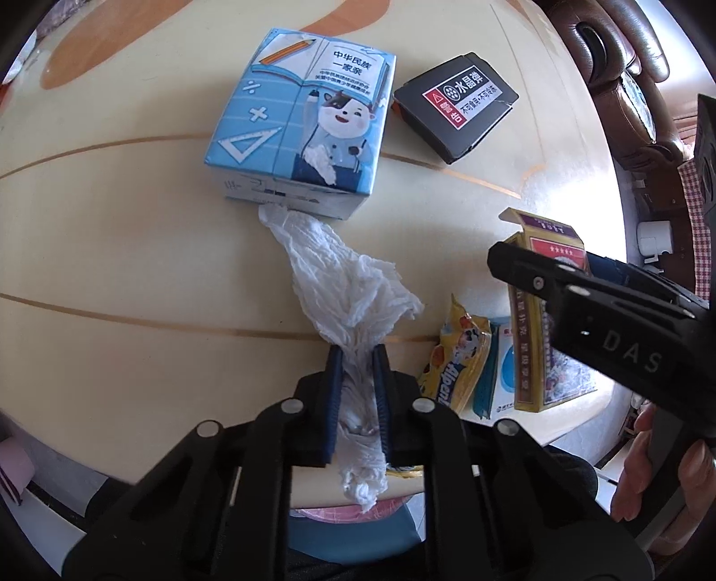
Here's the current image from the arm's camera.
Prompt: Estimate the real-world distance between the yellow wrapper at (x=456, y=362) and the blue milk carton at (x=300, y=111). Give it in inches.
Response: 5.1 in

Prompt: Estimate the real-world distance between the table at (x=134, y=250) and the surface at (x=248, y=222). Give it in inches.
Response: 2.6 in

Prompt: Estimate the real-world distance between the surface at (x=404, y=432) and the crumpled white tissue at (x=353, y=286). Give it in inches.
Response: 2.5 in

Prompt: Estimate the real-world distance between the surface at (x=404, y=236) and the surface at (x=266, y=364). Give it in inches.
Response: 3.9 in

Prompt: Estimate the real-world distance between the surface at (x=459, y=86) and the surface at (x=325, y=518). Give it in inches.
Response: 21.7 in

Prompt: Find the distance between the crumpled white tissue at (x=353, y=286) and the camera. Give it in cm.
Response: 11.5 cm

